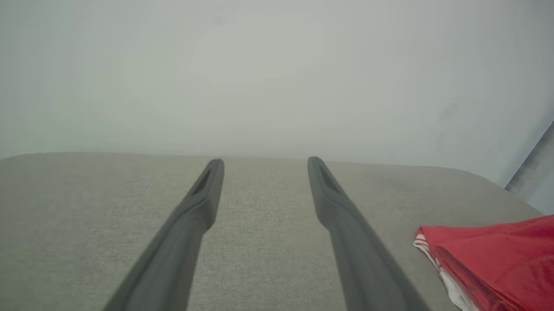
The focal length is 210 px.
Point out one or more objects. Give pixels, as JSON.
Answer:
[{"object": "garment", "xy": [497, 263]}]

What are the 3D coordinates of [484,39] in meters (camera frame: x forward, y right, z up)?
(0.586, 0.612, 0.317)

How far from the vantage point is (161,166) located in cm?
37.8

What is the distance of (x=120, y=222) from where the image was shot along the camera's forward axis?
0.249 meters

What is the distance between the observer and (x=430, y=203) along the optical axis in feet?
1.200

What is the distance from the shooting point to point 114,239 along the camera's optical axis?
0.229 metres

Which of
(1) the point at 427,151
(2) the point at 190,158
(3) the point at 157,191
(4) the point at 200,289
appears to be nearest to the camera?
(4) the point at 200,289

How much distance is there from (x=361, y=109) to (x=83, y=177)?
65.0 centimetres

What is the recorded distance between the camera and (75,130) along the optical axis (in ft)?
1.750

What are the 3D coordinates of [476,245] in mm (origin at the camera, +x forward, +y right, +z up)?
(235, 235, -114)

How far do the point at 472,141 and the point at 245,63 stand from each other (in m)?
0.843

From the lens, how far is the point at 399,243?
27.2 cm

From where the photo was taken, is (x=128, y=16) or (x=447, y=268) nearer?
(x=447, y=268)

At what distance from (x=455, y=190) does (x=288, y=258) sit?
40.0cm

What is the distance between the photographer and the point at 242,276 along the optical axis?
211 millimetres

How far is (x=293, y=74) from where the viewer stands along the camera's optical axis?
0.550 m

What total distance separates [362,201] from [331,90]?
34.6cm
